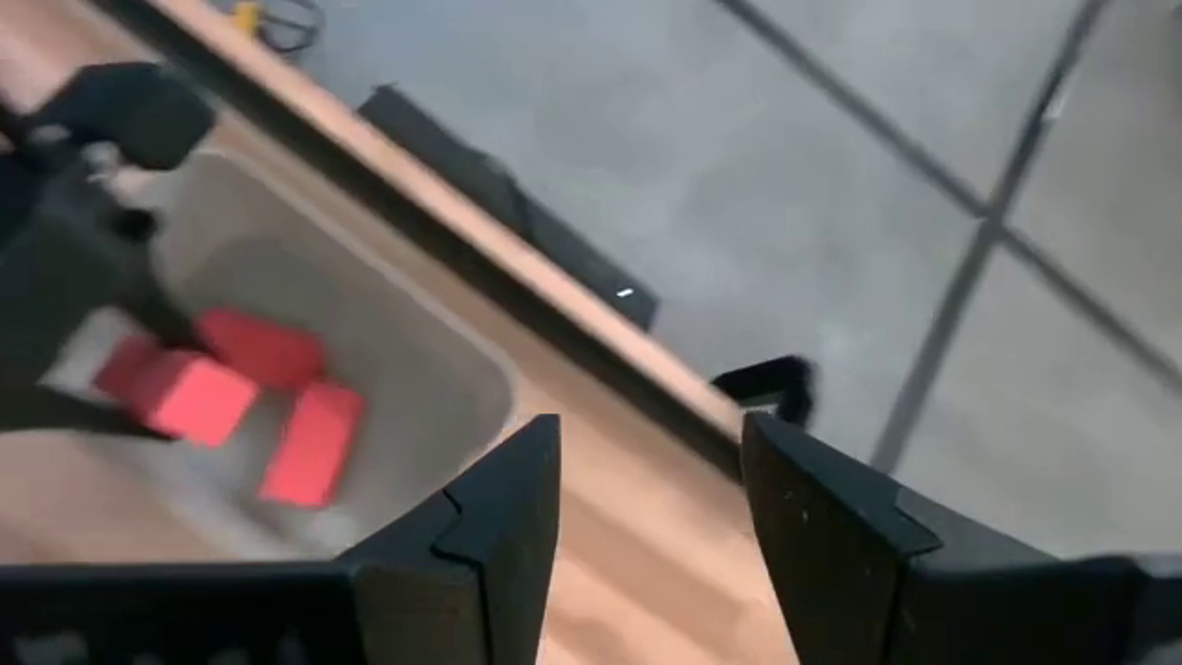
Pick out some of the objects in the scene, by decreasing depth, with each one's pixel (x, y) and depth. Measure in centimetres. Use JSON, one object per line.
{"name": "gray plastic bin", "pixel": [436, 394], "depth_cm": 35.1}
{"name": "black clamp", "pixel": [71, 248], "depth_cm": 19.8}

